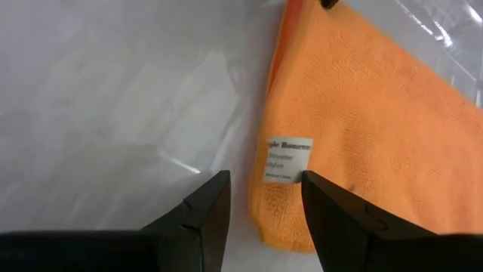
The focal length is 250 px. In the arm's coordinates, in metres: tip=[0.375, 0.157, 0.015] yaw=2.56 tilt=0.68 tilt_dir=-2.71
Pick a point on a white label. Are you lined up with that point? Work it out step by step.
White label: pixel (289, 160)
Where the gripper would land if lowered vertically: (248, 179)
Gap right in the image ≈ 0.012 m
Gap up in the image ≈ 0.008 m
Image right, in the arm's axes = (cos(yaw), sin(yaw)) = (cos(2.56), sin(2.56)) = (-0.836, 0.549)
Image up, in the arm's axes = (-sin(yaw), cos(yaw)) = (-0.549, -0.836)
Move = gap right × image right + gap up × image up = 0.012 × (-0.836, 0.549) + 0.008 × (-0.549, -0.836) = (-0.014, 0.000) m
Target = tip + move = (0.375, 0.157) + (-0.014, 0.000) = (0.361, 0.157) m
Length of the move = √((-0.014)² + 0.000²) = 0.014 m
Lined up (within 0.02 m)? 0.014 < 0.02, so yes
